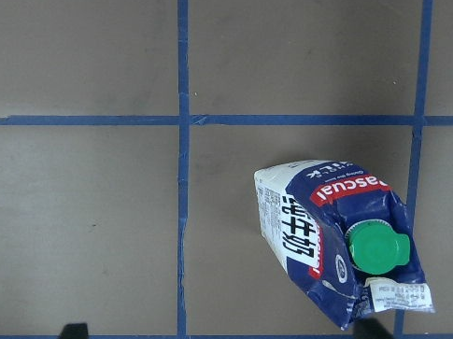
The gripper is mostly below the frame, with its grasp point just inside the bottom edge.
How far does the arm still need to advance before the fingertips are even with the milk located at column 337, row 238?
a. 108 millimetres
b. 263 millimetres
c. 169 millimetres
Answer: a.
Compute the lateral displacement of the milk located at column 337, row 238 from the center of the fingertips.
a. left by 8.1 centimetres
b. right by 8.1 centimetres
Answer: b.
